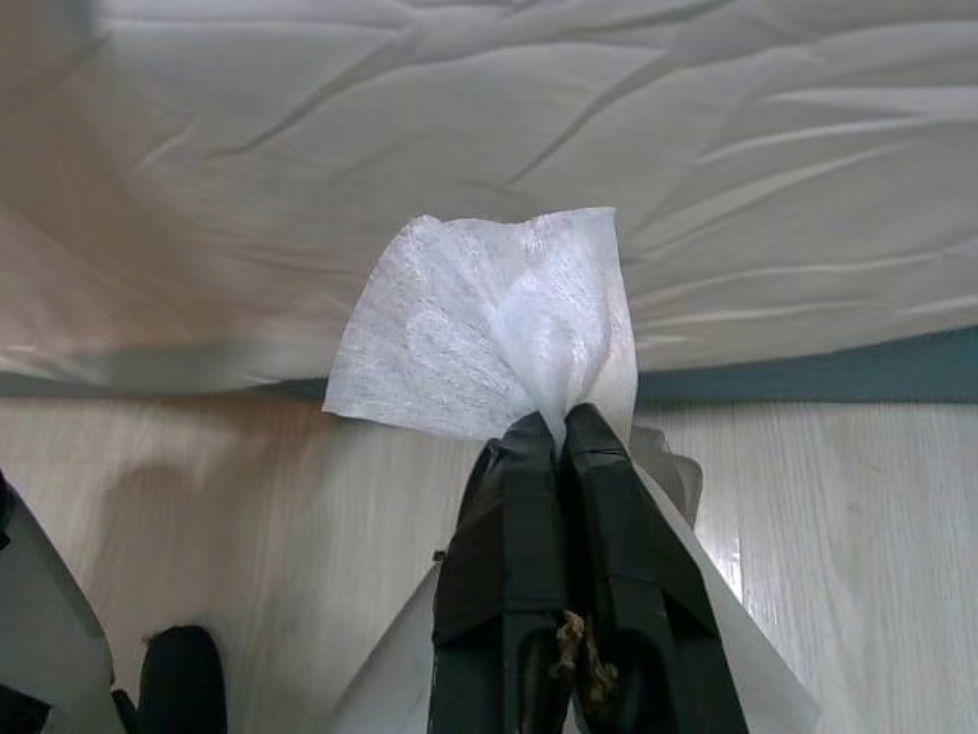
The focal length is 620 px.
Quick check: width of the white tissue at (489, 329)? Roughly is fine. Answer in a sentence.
The real-world width of the white tissue at (489, 329) is close to 6 cm.
